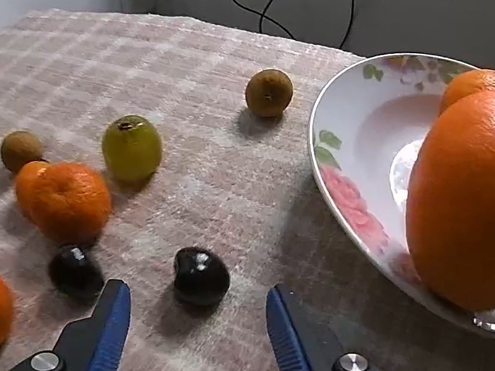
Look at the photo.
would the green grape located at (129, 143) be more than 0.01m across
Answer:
Yes
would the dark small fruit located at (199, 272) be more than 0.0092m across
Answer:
Yes
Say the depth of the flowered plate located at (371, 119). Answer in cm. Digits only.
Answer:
18.2
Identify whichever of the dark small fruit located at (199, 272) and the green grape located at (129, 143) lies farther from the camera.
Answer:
green grape
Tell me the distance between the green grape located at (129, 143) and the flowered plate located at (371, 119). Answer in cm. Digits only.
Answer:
12.9
